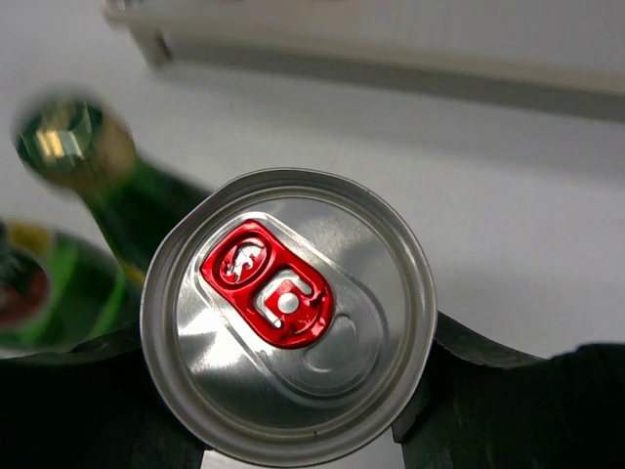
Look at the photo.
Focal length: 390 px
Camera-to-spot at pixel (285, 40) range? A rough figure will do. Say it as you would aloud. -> Eleven inches.
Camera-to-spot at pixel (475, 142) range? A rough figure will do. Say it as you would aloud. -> Twelve inches.
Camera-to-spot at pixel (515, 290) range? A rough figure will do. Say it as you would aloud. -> Eleven inches.
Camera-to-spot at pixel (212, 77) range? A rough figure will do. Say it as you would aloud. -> Fourteen inches.
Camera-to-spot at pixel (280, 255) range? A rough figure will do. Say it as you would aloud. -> Three inches.
